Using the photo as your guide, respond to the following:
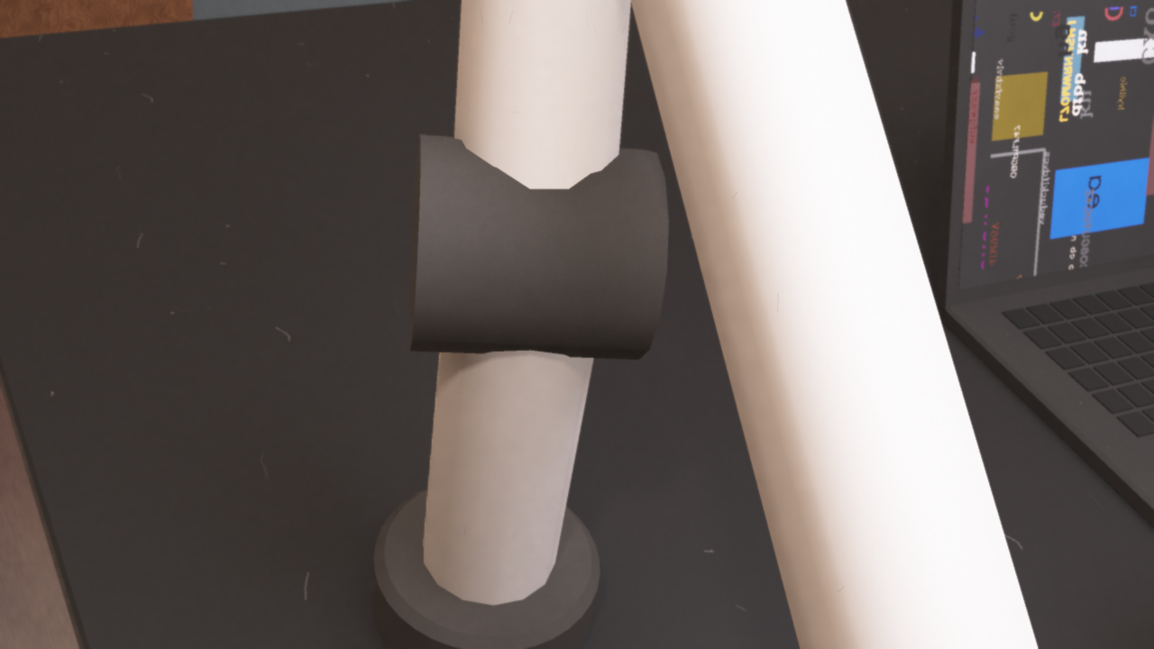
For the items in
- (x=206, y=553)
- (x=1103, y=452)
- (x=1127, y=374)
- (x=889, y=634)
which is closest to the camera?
(x=889, y=634)

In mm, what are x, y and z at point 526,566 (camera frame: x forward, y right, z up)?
(450, -19, -91)

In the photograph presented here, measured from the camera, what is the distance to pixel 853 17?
42.53 inches

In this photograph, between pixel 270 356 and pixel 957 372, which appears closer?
pixel 270 356

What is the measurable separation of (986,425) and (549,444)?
32.6 centimetres

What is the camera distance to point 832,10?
29.3 centimetres

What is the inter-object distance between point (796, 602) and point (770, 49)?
131 mm

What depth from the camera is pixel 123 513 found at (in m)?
0.51

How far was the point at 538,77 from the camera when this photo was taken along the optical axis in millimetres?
353

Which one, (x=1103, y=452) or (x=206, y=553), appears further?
(x=1103, y=452)

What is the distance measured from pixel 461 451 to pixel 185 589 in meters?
0.15

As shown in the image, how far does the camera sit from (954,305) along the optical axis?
0.71m

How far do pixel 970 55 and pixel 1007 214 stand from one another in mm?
101

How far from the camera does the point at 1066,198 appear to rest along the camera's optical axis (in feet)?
2.38

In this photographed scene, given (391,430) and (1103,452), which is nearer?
(391,430)

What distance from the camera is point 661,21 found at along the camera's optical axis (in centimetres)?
29.9

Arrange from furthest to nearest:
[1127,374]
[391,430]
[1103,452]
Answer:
[1127,374], [1103,452], [391,430]

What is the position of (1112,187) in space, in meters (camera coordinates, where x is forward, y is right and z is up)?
(0.741, 0.333, 0.085)

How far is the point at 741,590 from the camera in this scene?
52.7 centimetres

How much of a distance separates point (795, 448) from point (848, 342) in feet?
0.09

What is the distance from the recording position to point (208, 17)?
2766 millimetres

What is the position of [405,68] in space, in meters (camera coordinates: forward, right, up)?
(0.880, -0.127, 0.189)

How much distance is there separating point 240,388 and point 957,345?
40.4cm
